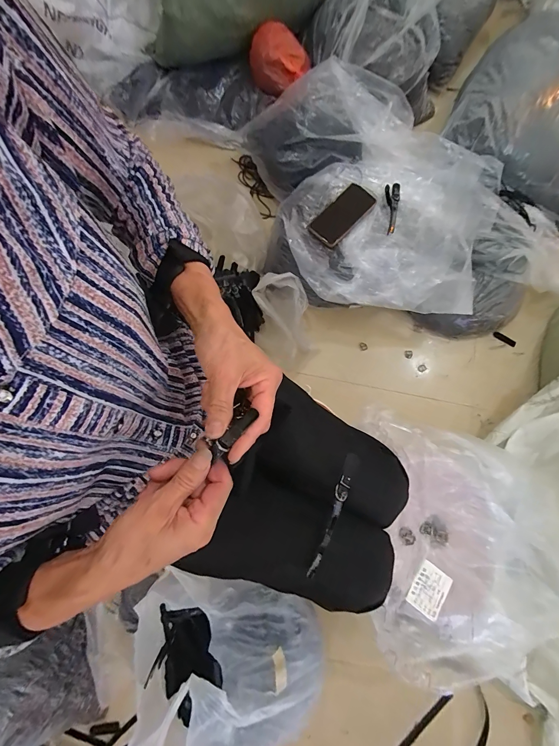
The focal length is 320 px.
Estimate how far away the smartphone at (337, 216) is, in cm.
72.1
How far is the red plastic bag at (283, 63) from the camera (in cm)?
87.6
